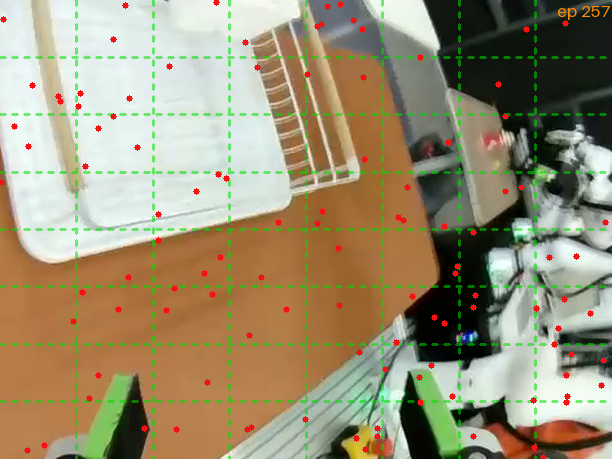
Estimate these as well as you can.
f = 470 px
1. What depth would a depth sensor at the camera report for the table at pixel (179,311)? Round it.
about 52 cm
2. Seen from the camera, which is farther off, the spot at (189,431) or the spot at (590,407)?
the spot at (590,407)
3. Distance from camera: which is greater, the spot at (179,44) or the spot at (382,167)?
the spot at (382,167)
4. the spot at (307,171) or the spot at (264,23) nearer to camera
the spot at (264,23)
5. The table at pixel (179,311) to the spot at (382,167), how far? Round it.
about 66 cm
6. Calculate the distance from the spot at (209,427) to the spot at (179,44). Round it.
about 50 cm
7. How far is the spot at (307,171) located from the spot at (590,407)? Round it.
about 76 cm
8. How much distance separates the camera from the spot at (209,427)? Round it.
about 51 cm
